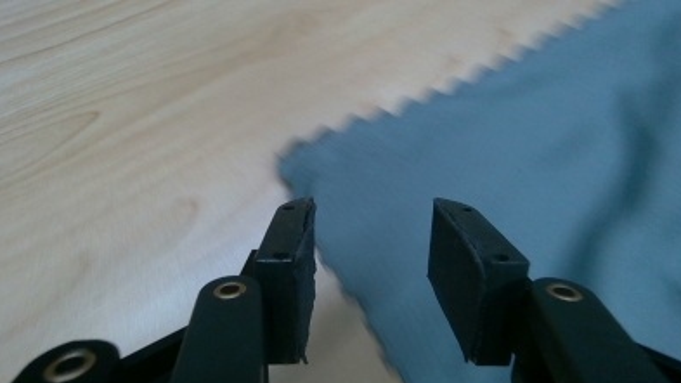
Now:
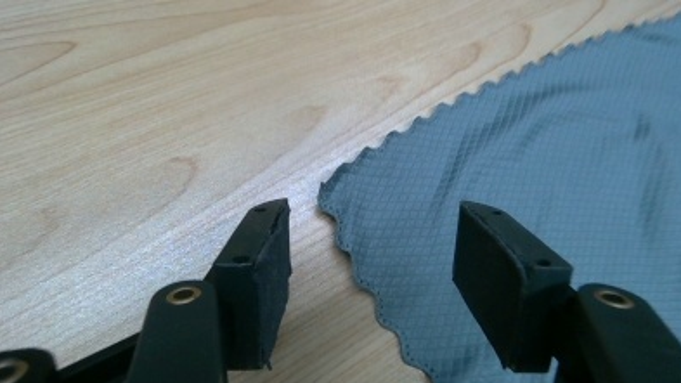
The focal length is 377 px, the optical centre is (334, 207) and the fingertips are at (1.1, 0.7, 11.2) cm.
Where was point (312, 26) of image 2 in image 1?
[296, 65]
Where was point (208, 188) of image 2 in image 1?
[207, 222]
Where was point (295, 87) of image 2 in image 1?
[282, 124]
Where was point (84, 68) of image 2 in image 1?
[106, 132]
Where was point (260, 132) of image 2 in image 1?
[251, 168]
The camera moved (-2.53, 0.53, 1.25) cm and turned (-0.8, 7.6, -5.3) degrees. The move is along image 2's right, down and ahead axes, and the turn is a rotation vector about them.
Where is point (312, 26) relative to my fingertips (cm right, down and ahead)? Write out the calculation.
Match in image 1: (296, 65)
Lens distortion: small
Corrected for the turn = (296, 65) rotated by (0.8, -7.6, 5.3) degrees = (258, 51)
Disparity in x = 258 - 312 = -54 px
Pixels from centre = 258 - 334 = -76 px
Depth = (focal length * move right - pixels from centre * move ahead) / disparity = (377 * (-2.53) - (-76) * 1.25) / (-54) = (-953.81 - (-95)) / (-54) = -858.81 / (-54) = 15.9 cm
Right of the camera = (x - centre x) * depth / focal length = (312 - 334) * 15.9 / 377 = -0.9 cm
Down from the camera = (y - centre y) * depth / focal length = (26 - 207) * 15.9 / 377 = -7.6 cm
From the fingertips = (right, down, depth) - fingertips = (-0.9, -7.6, 15.9) - (1.1, 0.7, 11.2) = (-2.0, -8.3, 4.7) cm
Between the fingers? no
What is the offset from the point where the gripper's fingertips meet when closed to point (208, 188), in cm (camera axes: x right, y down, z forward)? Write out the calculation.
Match in image 1: (207, 222)
Lens distortion: small
Corrected for the turn = (207, 222) rotated by (0.8, -7.6, 5.3) degrees = (148, 203)
Disparity in x = 148 - 208 = -60 px
Pixels from centre = 148 - 334 = -186 px
Depth = (focal length * move right - pixels from centre * move ahead) / disparity = (377 * (-2.53) - (-186) * 1.25) / (-60) = (-953.81 - (-232.5)) / (-60) = -721.31 / (-60) = 12.0 cm
Right of the camera = (x - centre x) * depth / focal length = (208 - 334) * 12.0 / 377 = -4.0 cm
Down from the camera = (y - centre y) * depth / focal length = (188 - 207) * 12.0 / 377 = -0.6 cm
From the fingertips = (right, down, depth) - fingertips = (-4.0, -0.6, 12.0) - (1.1, 0.7, 11.2) = (-5.1, -1.3, 0.8) cm
Between the fingers? no
